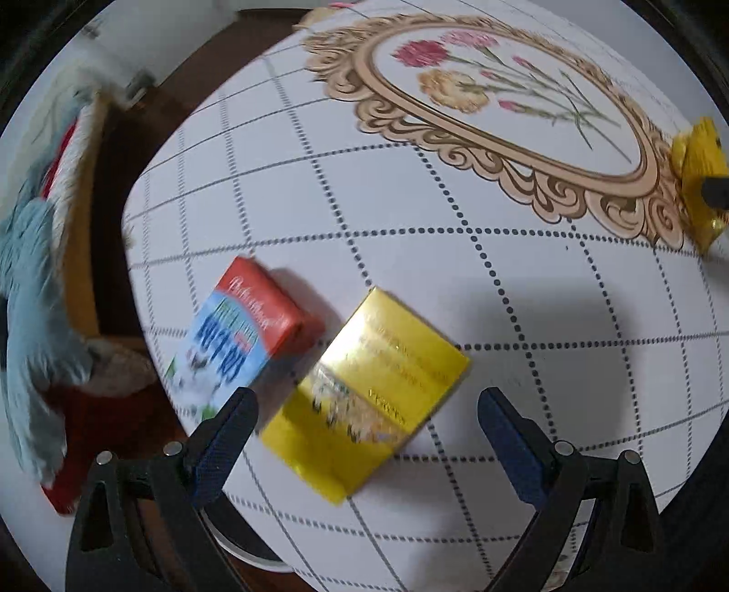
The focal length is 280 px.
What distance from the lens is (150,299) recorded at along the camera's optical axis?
0.565ft

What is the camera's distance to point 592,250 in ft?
0.341

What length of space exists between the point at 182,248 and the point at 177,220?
0.095 feet

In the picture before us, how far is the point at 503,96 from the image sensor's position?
121mm

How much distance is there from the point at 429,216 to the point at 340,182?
0.052 metres

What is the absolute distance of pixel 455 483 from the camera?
0.363 ft

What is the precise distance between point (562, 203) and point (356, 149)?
0.116 m

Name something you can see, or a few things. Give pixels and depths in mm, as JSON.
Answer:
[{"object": "table", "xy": [569, 318], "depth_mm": 105}, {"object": "small carton", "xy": [248, 334], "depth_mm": 109}]

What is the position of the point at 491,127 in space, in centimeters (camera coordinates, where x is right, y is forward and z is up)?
(7.1, 12.2, 10.3)

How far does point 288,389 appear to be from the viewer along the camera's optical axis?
0.135 meters

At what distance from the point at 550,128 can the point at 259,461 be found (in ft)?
0.858

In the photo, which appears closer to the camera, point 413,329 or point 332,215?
point 413,329

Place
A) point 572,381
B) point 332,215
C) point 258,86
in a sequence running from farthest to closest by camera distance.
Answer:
point 258,86 > point 332,215 > point 572,381

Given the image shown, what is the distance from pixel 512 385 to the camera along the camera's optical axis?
110mm

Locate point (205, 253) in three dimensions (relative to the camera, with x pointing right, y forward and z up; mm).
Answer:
(-106, 159, 37)

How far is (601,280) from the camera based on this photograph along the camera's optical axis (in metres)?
0.102

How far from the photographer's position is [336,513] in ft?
0.402

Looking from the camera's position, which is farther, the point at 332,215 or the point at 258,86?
the point at 258,86
